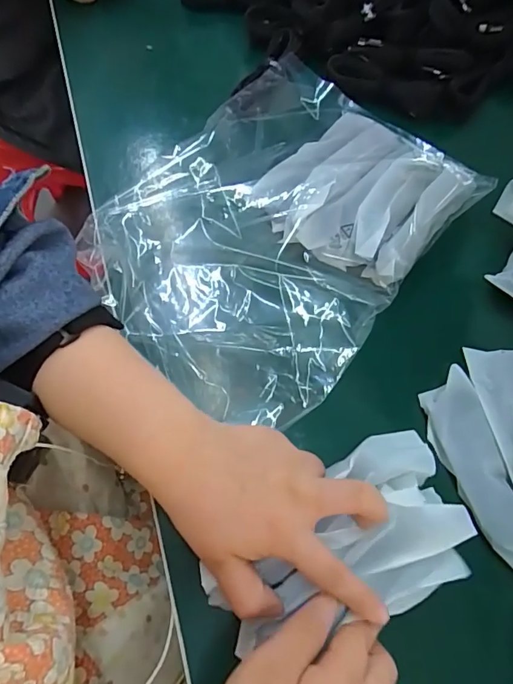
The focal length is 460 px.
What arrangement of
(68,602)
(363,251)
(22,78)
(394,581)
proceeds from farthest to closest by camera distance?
(22,78) > (363,251) > (394,581) > (68,602)

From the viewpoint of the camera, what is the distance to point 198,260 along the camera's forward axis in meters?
0.387

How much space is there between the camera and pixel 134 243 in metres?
0.374

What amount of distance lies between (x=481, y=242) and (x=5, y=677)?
461 millimetres

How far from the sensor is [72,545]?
293 mm

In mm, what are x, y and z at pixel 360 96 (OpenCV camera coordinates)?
(104, -245, 459)

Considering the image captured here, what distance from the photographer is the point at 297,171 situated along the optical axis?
381 mm

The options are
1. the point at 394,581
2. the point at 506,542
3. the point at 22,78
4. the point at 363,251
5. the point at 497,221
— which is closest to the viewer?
the point at 394,581

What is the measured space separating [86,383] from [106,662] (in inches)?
6.99

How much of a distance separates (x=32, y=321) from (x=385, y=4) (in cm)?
46.0

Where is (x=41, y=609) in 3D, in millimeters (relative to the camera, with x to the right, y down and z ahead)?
(-102, 127, 219)

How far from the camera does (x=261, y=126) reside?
417 millimetres

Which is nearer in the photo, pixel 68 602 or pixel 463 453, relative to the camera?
pixel 68 602

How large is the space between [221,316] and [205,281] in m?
0.036

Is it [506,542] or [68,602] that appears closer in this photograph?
[68,602]

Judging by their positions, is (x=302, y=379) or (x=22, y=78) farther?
(x=22, y=78)

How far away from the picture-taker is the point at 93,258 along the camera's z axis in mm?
363

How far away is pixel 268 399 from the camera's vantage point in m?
0.335

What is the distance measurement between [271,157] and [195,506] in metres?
0.302

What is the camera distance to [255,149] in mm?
411

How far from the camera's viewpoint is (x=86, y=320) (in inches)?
10.53

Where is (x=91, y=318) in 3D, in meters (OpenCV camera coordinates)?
(-0.098, -0.014, 0.271)

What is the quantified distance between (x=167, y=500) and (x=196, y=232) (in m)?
0.225
